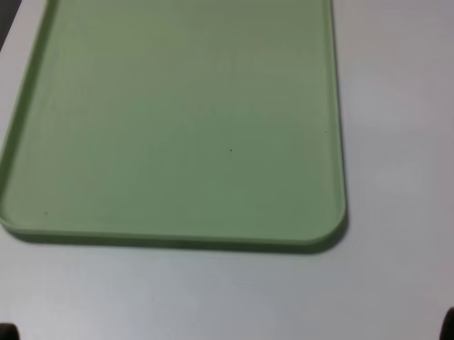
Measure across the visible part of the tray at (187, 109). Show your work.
Physical size: about 25.9 cm
Edge pixels: (10, 125), (339, 125)
Apparent size = 339 - 10 = 329 px
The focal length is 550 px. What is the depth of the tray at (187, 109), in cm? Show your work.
Depth = focal length * physical size / apparent size = 550 * 25.9 / 329 = 43.3 cm
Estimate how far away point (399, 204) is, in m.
0.406
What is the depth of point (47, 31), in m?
0.503
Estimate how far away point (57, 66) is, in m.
0.481
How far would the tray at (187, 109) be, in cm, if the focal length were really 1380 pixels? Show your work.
Depth = focal length * physical size / apparent size = 1380 * 25.9 / 329 = 108.6 cm
